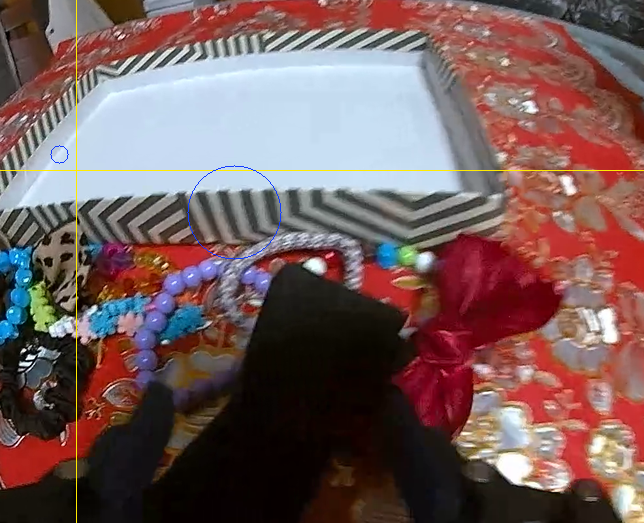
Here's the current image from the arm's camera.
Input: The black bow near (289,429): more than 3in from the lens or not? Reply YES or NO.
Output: YES
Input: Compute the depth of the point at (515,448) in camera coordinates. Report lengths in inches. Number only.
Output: 5.0
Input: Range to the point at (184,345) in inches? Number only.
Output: 6.5
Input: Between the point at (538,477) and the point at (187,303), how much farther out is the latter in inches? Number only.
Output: 2.1
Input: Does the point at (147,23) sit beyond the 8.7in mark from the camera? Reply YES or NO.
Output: YES
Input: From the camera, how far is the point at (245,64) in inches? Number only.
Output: 13.2
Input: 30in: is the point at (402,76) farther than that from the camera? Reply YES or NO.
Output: NO
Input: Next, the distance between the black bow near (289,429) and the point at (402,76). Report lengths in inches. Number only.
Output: 11.8
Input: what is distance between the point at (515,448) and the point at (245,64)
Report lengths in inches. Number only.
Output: 14.0
